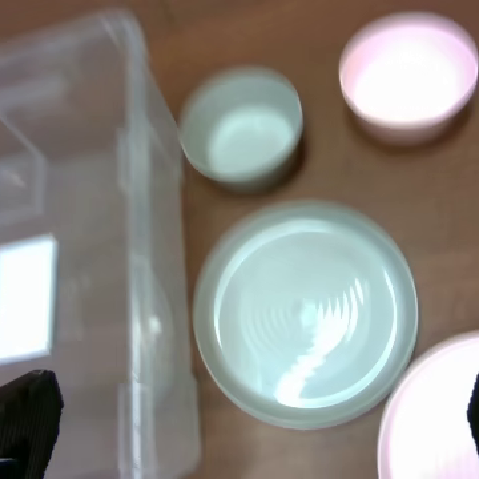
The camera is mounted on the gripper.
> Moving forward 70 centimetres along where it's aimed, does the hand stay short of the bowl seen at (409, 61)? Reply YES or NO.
NO
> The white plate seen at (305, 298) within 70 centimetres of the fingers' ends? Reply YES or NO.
YES
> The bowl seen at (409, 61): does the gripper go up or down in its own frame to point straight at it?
up
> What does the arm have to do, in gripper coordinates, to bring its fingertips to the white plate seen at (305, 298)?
right: 3.9 centimetres, down: 13.5 centimetres, forward: 25.1 centimetres
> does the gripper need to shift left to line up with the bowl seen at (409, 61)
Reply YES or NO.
NO
